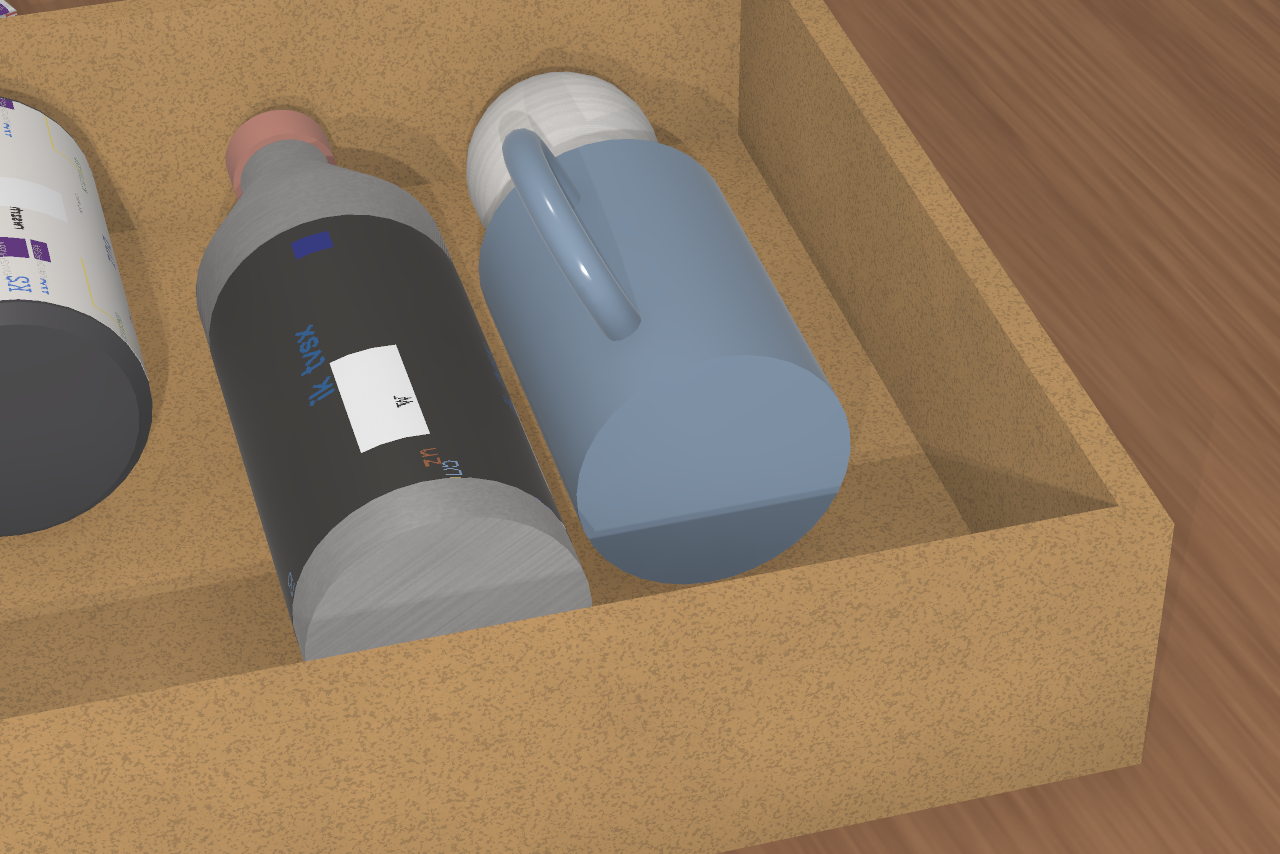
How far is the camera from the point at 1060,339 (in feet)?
2.854

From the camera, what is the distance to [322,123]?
0.905m

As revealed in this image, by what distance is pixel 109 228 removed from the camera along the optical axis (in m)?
0.906

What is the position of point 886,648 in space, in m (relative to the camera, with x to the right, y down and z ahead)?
(0.055, 0.050, 0.685)

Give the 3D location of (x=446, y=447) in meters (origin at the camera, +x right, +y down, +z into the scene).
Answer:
(-0.045, 0.005, 0.715)

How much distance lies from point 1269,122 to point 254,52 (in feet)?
1.050

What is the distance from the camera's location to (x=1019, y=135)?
0.955 metres

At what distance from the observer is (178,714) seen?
63.8 cm

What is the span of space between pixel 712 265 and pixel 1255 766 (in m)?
0.183

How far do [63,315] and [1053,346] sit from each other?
0.803 feet

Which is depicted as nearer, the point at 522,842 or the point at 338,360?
the point at 522,842

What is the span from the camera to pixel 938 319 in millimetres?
793

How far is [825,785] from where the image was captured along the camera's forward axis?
70.7 centimetres

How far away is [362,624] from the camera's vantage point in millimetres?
705

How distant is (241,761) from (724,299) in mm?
184

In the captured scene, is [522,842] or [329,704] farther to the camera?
[522,842]

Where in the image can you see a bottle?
(370, 408)
